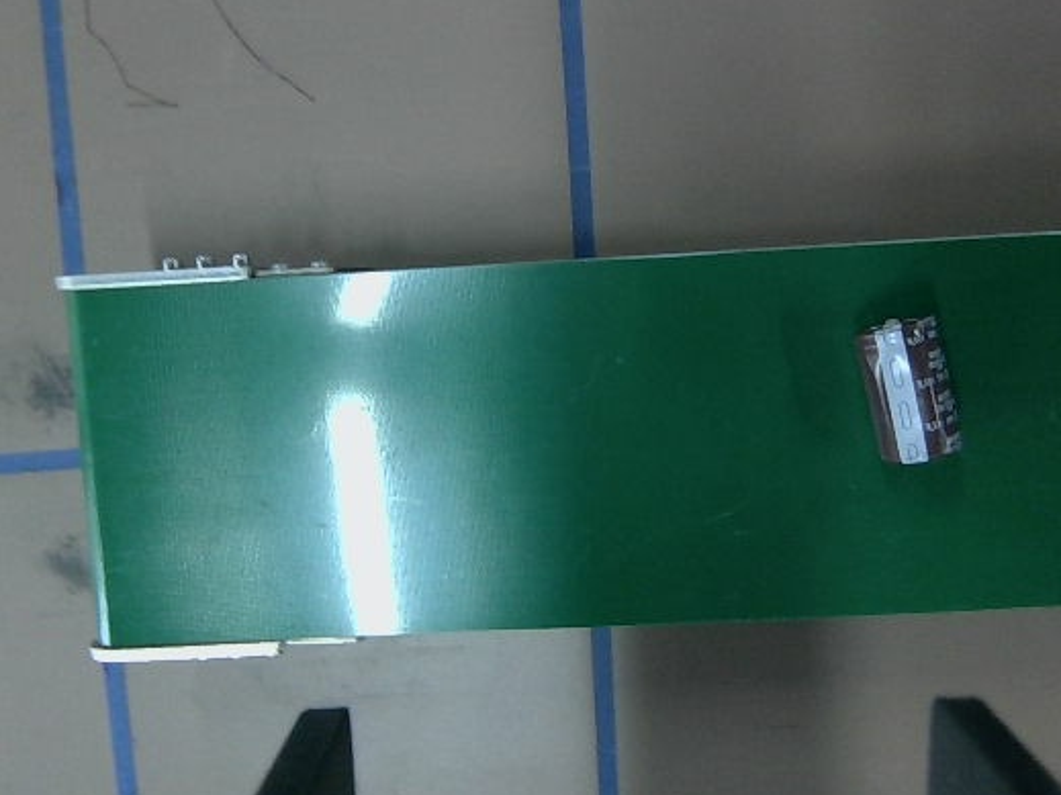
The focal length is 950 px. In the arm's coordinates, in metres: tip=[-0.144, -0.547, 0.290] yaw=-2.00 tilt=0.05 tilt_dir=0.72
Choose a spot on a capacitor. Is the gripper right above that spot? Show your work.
Capacitor: pixel (902, 352)
Where the gripper would land: (615, 479)
Error right in the picture: about 0.109 m
Error up in the picture: about 0.052 m
Picture right, in the arm's axes = (cos(yaw), sin(yaw)) = (cos(-2.00), sin(-2.00)) = (-0.416, -0.909)
Picture up, in the arm's axes = (-sin(yaw), cos(yaw)) = (0.909, -0.416)
Move = error right * picture right + error up * picture up = 0.109 * (-0.416, -0.909) + 0.052 * (0.909, -0.416) = (0.002, -0.121) m
Goal = tip + move = (-0.144, -0.547) + (0.002, -0.121) = (-0.142, -0.668) m
Length of the move = sqrt(0.002^2 + (-0.121)^2) = 0.121 m
Lined up (within 0.02 m)? 0.121 >= 0.02, so no
